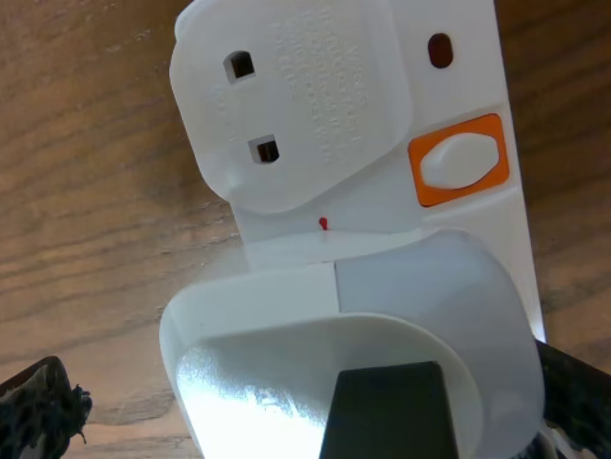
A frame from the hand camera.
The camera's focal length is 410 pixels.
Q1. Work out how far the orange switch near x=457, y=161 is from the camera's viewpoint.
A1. I'd estimate 9.2 centimetres.

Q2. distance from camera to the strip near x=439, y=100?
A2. Approximately 8.8 centimetres.

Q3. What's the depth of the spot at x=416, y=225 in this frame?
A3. That's 9.5 centimetres.

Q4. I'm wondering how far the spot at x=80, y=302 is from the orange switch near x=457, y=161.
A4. ~13.5 centimetres

